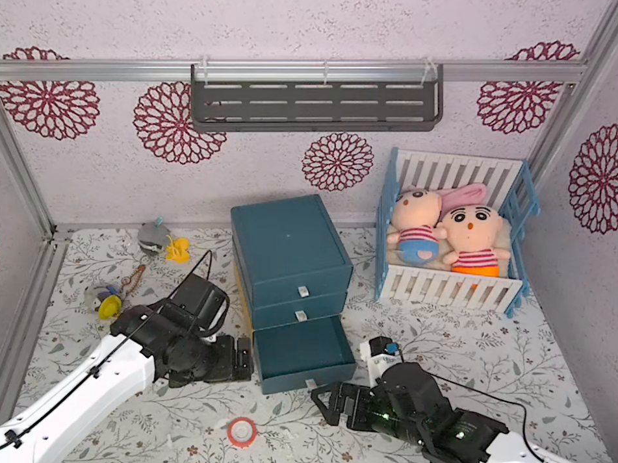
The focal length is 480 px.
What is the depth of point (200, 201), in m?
1.235
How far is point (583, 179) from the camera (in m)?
1.004
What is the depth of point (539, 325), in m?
1.056
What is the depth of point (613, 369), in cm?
91.7
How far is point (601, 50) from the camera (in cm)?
90.8
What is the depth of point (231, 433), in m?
0.896
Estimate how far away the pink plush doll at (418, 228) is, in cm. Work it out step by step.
Real size ≈ 16.6 cm
Edges: (411, 264), (425, 191)
Size in the image = √((425 - 411)² + (264 - 191)²) = 74 px
Depth = focal length × real size / size in the image = 480 × 16.6 / 74 = 107.7 cm
